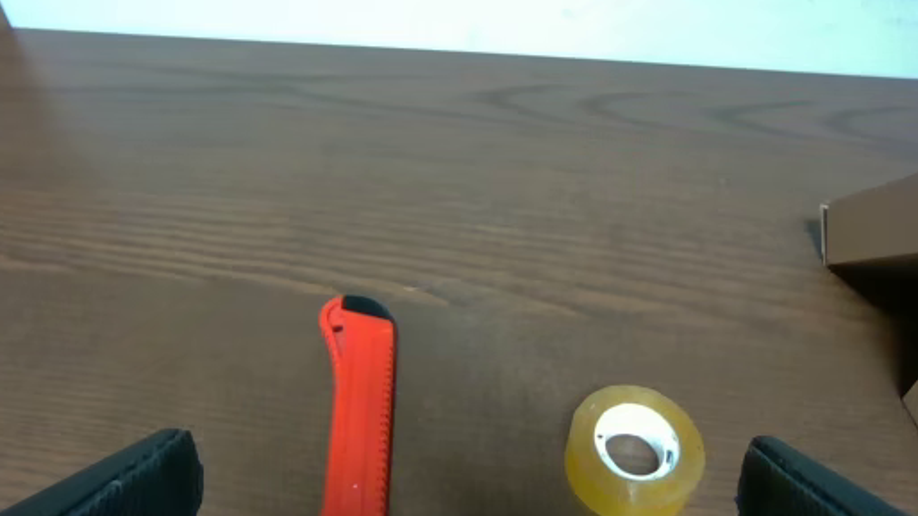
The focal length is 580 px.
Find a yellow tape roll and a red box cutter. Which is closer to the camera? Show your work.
Yellow tape roll: at (636, 500), depth ~ 22.2 cm
Red box cutter: at (359, 329), depth ~ 28.1 cm
Comparison: 22.2 < 28.1
Answer: yellow tape roll
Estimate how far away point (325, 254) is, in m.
0.347
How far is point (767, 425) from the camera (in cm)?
26.4
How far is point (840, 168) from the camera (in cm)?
42.5
